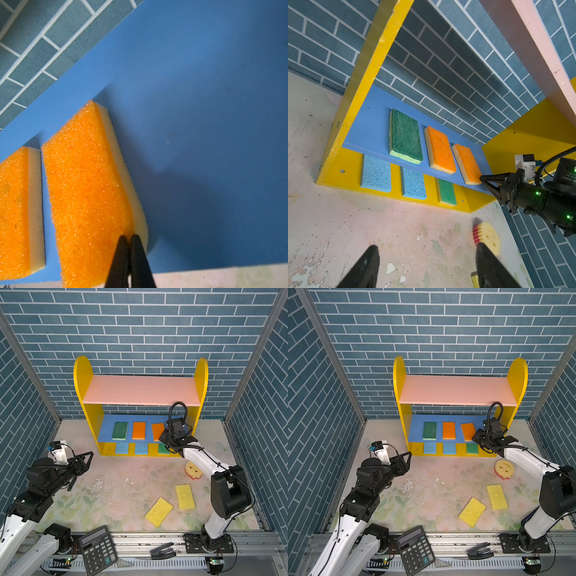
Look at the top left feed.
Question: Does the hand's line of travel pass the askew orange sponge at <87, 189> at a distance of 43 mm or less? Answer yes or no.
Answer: Yes

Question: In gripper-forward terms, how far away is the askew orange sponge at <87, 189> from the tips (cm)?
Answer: Approximately 2.7 cm

